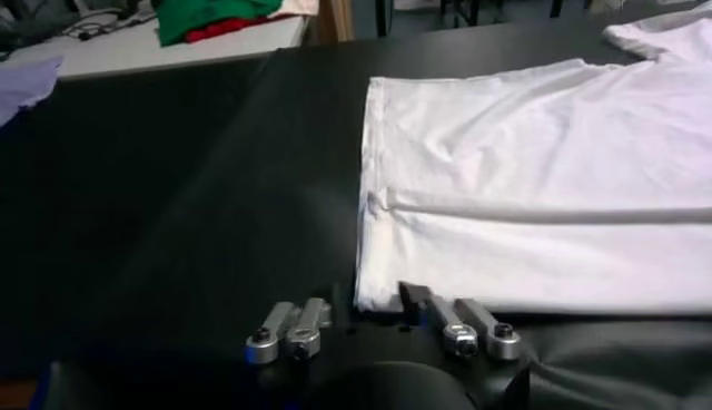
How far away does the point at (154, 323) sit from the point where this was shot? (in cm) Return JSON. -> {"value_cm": 26.7}
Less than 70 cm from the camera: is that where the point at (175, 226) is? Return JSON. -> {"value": true}
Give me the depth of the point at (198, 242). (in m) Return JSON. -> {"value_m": 0.322}
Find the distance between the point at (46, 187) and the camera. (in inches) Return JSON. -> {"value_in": 16.6}
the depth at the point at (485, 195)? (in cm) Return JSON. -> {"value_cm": 30.7}
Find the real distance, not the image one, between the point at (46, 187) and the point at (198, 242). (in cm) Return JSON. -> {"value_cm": 25.1}
